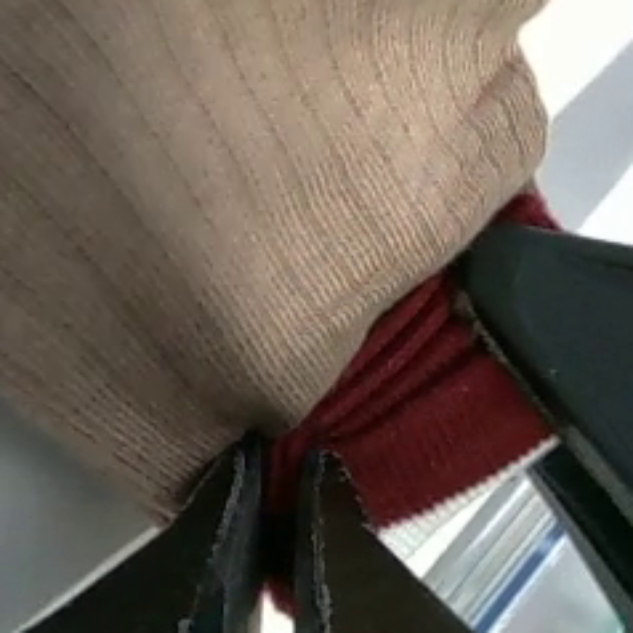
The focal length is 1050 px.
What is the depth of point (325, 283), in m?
0.132
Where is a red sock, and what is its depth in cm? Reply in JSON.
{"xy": [426, 416], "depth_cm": 15.2}
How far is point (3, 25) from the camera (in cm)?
8.4
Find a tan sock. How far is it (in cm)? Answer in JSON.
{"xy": [91, 19], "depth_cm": 8.9}
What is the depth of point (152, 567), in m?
0.097
